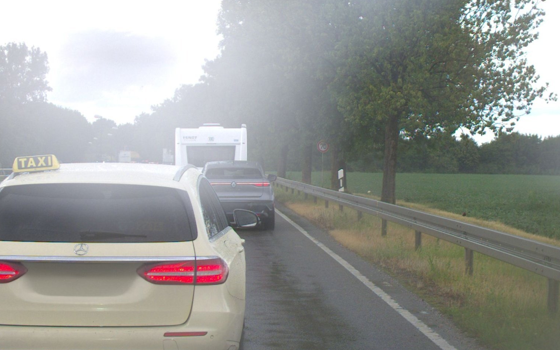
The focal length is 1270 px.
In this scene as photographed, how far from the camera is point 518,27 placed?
43.6 meters

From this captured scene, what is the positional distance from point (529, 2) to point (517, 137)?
5.16m

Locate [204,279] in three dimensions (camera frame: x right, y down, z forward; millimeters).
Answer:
(-419, 573, 7029)

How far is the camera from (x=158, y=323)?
23.0 ft

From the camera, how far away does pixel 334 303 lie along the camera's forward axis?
13.2 metres

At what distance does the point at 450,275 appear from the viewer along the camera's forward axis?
50.3 feet

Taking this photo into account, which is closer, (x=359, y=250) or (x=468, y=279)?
(x=468, y=279)

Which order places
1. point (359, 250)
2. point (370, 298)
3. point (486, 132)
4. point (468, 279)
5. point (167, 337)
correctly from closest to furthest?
point (167, 337), point (370, 298), point (468, 279), point (359, 250), point (486, 132)

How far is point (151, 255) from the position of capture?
23.0ft

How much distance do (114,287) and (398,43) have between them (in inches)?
1420

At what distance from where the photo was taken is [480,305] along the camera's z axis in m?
13.0

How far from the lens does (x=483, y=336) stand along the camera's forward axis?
1070 centimetres

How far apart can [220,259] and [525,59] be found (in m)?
40.0

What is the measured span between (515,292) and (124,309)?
23.3ft

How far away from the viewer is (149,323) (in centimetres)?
700

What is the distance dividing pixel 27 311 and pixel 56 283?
218mm

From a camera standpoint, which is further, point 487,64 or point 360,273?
point 487,64

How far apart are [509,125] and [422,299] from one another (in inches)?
1301

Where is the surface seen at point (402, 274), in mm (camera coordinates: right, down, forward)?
(1600, 1298, 16656)

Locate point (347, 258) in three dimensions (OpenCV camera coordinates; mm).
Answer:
(1039, 1267, 19460)

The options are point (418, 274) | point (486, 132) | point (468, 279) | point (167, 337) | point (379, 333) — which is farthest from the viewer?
point (486, 132)

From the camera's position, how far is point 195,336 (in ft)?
22.9

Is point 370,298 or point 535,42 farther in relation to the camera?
point 535,42
